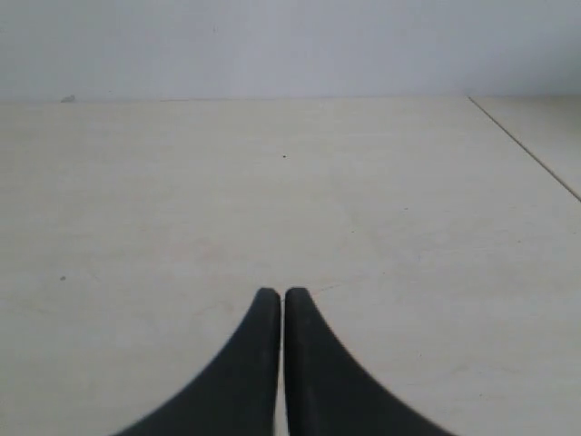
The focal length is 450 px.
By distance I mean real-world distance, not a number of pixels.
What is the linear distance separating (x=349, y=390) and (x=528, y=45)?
70.7cm

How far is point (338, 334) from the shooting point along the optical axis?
0.308 metres

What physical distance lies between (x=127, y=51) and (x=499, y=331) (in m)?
0.537

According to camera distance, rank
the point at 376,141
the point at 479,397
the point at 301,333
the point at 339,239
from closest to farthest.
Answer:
the point at 301,333
the point at 479,397
the point at 339,239
the point at 376,141

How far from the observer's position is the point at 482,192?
463 mm

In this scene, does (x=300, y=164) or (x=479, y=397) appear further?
(x=300, y=164)

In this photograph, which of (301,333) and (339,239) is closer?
(301,333)

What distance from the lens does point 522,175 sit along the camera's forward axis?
49.4cm

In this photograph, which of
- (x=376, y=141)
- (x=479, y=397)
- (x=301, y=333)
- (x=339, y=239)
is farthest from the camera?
(x=376, y=141)

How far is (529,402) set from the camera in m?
0.272

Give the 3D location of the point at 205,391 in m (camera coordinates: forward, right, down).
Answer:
(0.070, -0.013, 0.030)

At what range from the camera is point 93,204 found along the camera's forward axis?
425 mm

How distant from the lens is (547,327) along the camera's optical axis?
1.048 feet

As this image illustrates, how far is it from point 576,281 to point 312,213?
0.222 meters

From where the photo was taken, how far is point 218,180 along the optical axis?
468 mm

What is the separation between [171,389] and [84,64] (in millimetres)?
483

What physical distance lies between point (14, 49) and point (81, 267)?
385mm

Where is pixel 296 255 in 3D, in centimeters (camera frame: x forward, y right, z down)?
(37.4, 0.6, 4.7)

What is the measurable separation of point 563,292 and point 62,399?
35.7 cm

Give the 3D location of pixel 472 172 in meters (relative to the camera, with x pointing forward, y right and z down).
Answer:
(0.498, 0.203, -0.030)

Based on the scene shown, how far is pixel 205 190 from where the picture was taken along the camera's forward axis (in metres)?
0.451

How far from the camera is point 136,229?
1.300ft

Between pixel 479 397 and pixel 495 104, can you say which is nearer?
pixel 479 397
